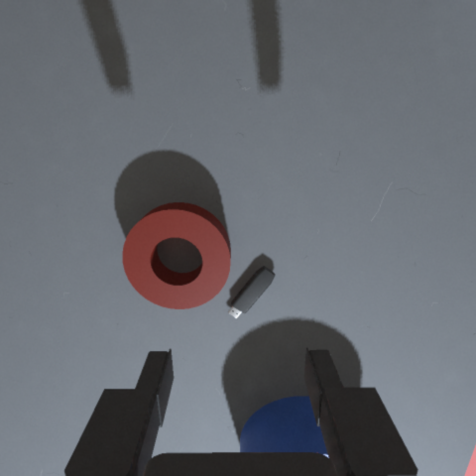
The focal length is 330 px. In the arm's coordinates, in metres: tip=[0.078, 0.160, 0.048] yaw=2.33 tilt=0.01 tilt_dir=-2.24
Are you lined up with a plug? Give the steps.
Plug: pixel (251, 292)
Where the gripper would land: (237, 287)
Gap right in the image ~ 0.010 m
Gap up in the image ~ 0.000 m
Image right, in the arm's axes = (cos(yaw), sin(yaw)) = (cos(2.33), sin(2.33)) = (-0.688, 0.725)
Image up, in the arm's axes = (-sin(yaw), cos(yaw)) = (-0.725, -0.688)
Move = gap right * image right + gap up * image up = 0.010 * (-0.688, 0.725) + 0.000 * (-0.725, -0.688) = (-0.007, 0.007) m
Target = tip + move = (0.078, 0.160) + (-0.007, 0.007) = (0.071, 0.167) m
Distance to move = sqrt((-0.007)**2 + 0.007**2) = 0.010 m
Lined up (within 0.02 m)? 0.010 < 0.02, so yes
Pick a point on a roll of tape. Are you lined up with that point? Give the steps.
Roll of tape: pixel (165, 279)
Where the gripper would land: (237, 287)
Gap right in the image ~ -0.046 m
Gap up in the image ~ 0.014 m
Image right, in the arm's axes = (cos(yaw), sin(yaw)) = (cos(2.33), sin(2.33)) = (-0.688, 0.725)
Image up, in the arm's axes = (-sin(yaw), cos(yaw)) = (-0.725, -0.688)
Move = gap right * image right + gap up * image up = -0.046 * (-0.688, 0.725) + 0.014 * (-0.725, -0.688) = (0.021, -0.043) m
Target = tip + move = (0.078, 0.160) + (0.021, -0.043) = (0.099, 0.117) m
Distance to move = sqrt(0.021**2 + (-0.043)**2) = 0.048 m
Lined up (within 0.02 m)? 0.048 >= 0.02, so no
